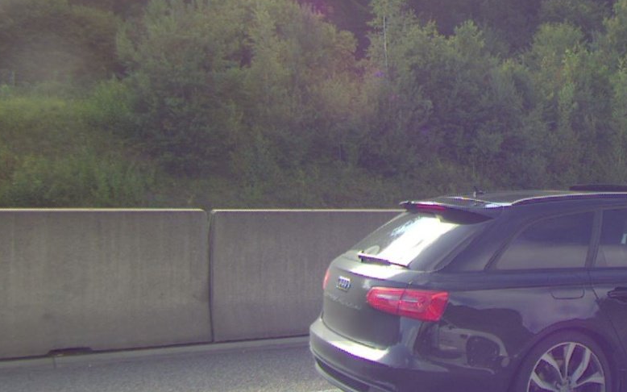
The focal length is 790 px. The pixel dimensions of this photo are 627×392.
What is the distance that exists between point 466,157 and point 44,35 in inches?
747

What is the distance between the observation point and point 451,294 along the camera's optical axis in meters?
4.15

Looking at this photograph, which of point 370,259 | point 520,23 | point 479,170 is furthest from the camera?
point 520,23

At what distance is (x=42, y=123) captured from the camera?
30.3 metres

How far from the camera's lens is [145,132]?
30083 mm

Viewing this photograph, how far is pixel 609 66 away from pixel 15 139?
29.3 meters

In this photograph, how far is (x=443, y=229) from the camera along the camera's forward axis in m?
4.12

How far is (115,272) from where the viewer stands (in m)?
7.41

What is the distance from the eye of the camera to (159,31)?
30115 millimetres

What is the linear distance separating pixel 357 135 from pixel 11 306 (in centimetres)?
2480

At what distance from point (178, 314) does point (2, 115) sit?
2466 centimetres

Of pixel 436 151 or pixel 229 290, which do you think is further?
pixel 436 151

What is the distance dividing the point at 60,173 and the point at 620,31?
30.9 metres

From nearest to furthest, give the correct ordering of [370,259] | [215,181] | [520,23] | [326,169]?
[370,259]
[215,181]
[326,169]
[520,23]

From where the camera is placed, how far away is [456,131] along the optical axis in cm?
3416

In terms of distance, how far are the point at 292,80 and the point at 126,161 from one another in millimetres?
7102

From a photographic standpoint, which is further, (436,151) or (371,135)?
(436,151)

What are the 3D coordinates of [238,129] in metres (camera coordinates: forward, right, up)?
(30.71, -2.62, 2.39)

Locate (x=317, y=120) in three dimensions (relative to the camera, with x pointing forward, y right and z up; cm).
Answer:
(3196, 28, 286)

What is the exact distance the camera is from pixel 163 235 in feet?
24.8

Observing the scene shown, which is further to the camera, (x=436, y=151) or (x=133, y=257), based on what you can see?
(x=436, y=151)

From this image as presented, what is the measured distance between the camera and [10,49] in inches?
1459

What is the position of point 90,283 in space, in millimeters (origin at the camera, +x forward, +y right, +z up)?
(7349, -1852, -720)
